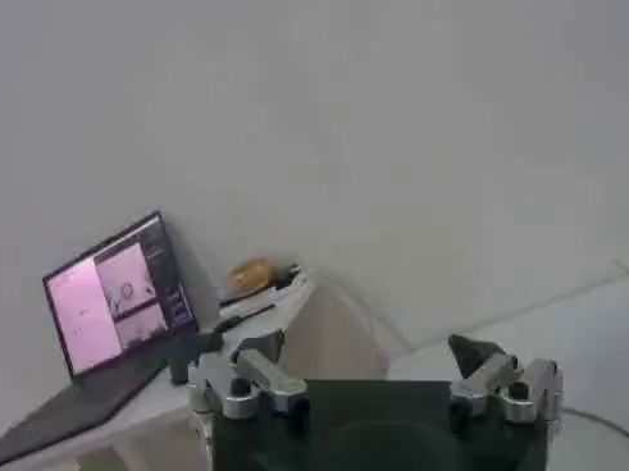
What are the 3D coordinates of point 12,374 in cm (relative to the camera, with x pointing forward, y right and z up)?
(113.6, -76.9, -35.5)

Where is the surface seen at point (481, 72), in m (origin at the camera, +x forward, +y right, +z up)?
(0.614, 0.250, 0.245)

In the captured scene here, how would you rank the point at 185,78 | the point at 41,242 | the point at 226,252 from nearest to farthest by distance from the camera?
the point at 185,78 < the point at 226,252 < the point at 41,242

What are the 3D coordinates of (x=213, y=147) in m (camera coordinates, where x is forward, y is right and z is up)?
(0.795, -0.184, 0.162)

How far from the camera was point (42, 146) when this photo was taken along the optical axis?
91.5cm

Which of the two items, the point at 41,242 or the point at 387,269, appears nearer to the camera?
the point at 387,269

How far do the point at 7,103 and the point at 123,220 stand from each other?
33.7 cm

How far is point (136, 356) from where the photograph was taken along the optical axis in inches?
33.95

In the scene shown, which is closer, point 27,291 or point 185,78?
point 185,78

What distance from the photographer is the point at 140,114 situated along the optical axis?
2.705 ft

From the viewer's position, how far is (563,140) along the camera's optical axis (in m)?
0.60

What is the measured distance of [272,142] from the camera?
756 millimetres

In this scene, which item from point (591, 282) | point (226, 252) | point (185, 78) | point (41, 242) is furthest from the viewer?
point (41, 242)

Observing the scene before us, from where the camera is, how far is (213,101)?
2.526 ft

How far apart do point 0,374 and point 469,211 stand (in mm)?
1230

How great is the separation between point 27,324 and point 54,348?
0.09 metres

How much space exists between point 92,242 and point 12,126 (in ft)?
0.94

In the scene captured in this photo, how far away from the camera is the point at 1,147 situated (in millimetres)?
950

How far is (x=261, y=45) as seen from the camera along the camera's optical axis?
0.71 m

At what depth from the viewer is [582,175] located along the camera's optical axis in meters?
0.61

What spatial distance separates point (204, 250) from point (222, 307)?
0.13 metres

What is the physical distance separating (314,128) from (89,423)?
55.4 cm

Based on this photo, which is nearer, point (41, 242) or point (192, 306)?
point (192, 306)
